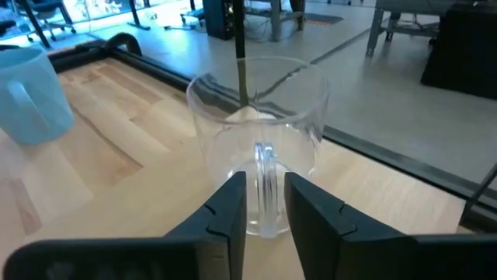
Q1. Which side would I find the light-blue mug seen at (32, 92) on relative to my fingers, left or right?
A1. left

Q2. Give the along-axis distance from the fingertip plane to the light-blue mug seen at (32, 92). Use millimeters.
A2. roughly 191 millimeters

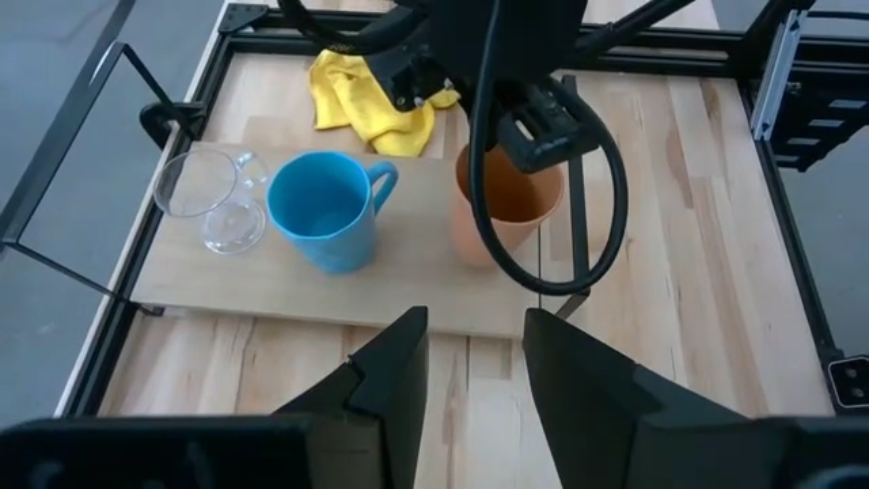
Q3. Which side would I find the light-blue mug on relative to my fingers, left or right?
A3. left

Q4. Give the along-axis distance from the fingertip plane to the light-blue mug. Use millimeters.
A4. roughly 344 millimeters

